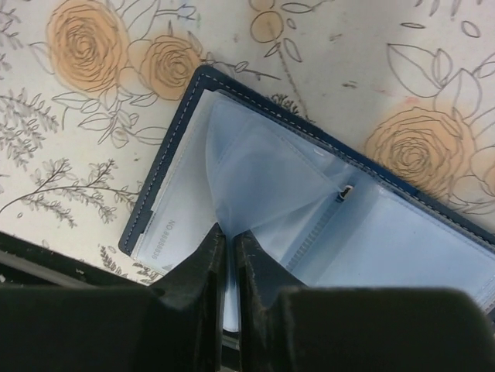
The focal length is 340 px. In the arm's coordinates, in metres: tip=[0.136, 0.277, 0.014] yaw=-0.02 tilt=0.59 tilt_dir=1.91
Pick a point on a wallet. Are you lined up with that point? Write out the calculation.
Wallet: at (253, 173)
Where the gripper would land: (236, 221)
Error right in the picture ≈ 0.010 m
Error up in the picture ≈ 0.027 m
Picture right, in the arm's axes = (cos(yaw), sin(yaw)) = (cos(-0.02), sin(-0.02)) = (1.000, -0.020)
Picture up, in the arm's axes = (-sin(yaw), cos(yaw)) = (0.020, 1.000)
Move = error right · picture right + error up · picture up = 0.010 · (1.000, -0.020) + 0.027 · (0.020, 1.000) = (0.011, 0.027) m
Target = tip + move = (0.136, 0.277) + (0.011, 0.027) = (0.147, 0.304) m
Distance to move = √(0.011² + 0.027²) = 0.029 m
Lined up (within 0.02 m)? 0.029 ≥ 0.02, so no
